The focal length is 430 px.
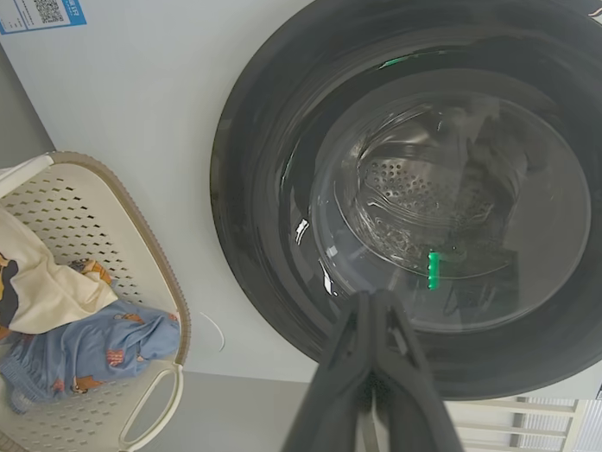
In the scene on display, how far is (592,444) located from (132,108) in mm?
2291

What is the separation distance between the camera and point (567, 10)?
273 millimetres

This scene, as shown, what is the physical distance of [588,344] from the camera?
1.323ft

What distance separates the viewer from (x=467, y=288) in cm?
48.1

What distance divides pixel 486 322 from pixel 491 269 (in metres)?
0.06

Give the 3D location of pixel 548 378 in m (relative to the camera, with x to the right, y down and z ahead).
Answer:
(0.279, 0.176, 0.440)

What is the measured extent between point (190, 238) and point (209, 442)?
1.647 ft

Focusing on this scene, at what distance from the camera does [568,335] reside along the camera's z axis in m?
0.41

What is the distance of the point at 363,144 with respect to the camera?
42.9 centimetres

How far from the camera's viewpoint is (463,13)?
29.8 cm

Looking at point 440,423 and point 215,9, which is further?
point 215,9

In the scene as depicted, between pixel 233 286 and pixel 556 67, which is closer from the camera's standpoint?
pixel 556 67

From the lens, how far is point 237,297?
1.914 feet

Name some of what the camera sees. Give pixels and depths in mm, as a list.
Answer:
- door (263, 159): 413 mm

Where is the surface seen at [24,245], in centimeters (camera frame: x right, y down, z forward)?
(-24.0, 1.8, 42.0)

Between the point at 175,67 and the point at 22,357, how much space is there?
32.8cm

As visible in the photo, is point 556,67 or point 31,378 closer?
point 556,67

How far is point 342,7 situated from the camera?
1.036 ft
